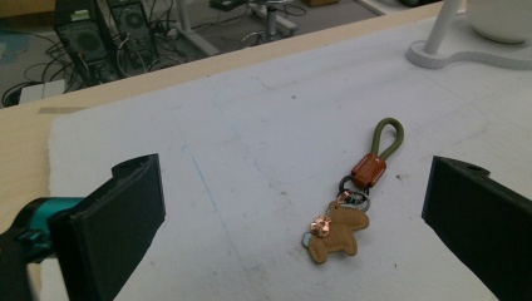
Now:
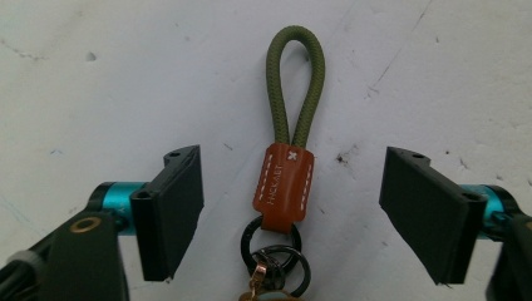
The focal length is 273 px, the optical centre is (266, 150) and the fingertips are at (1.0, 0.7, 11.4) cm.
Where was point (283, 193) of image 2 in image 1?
[367, 170]
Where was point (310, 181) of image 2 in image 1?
[381, 174]
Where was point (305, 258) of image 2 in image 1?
[369, 200]
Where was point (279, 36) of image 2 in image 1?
[383, 120]
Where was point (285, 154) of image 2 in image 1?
[374, 158]
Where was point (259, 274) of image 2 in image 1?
[344, 195]
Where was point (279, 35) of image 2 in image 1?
[385, 118]
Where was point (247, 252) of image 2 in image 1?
[343, 185]
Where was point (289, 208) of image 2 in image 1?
[368, 176]
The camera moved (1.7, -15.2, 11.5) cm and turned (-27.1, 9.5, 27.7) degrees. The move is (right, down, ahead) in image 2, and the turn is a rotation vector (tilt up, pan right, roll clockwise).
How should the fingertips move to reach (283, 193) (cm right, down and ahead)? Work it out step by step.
Match in image 1: (367, 170)
Lens distortion: small
Without the rotation = (367, 170) rotated by (27.1, -9.5, -27.7) degrees = (293, -2)
Parallax in y = -2 - 193 = -195 px
Pixels from centre = -2 - 150 = -152 px
Depth = (focal length * move down - pixels from centre * move ahead) / parallax = (273 * (-15.2) - (-152) * 11.5) / (-195) = (-4149.6 - (-1748)) / (-195) = -2401.6 / (-195) = 12.3 cm
Right of the camera = (x - centre x) * depth / focal length = (283 - 266) * 12.3 / 273 = 0.8 cm
Down from the camera = (y - centre y) * depth / focal length = (193 - 150) * 12.3 / 273 = 1.9 cm
From the fingertips = (right, down, depth) - fingertips = (0.8, 1.9, 12.3) - (1.0, 0.7, 11.4) = (-0.2, 1.2, 0.9) cm
Would closing now pinch that exact spot? maybe
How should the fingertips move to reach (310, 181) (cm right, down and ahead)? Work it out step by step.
Match in image 1: (381, 174)
Lens distortion: small
Without the rotation = (381, 174) rotated by (27.1, -9.5, -27.7) degrees = (307, -5)
Parallax in y = -5 - 181 = -186 px
Pixels from centre = -5 - 150 = -155 px
Depth = (focal length * move down - pixels from centre * move ahead) / parallax = (273 * (-15.2) - (-155) * 11.5) / (-186) = (-4149.6 - (-1782.5)) / (-186) = -2367.1 / (-186) = 12.7 cm
Right of the camera = (x - centre x) * depth / focal length = (310 - 266) * 12.7 / 273 = 2.0 cm
Down from the camera = (y - centre y) * depth / focal length = (181 - 150) * 12.7 / 273 = 1.4 cm
From the fingertips = (right, down, depth) - fingertips = (2.0, 1.4, 12.7) - (1.0, 0.7, 11.4) = (1.0, 0.7, 1.3) cm
Would closing now pinch that exact spot? maybe
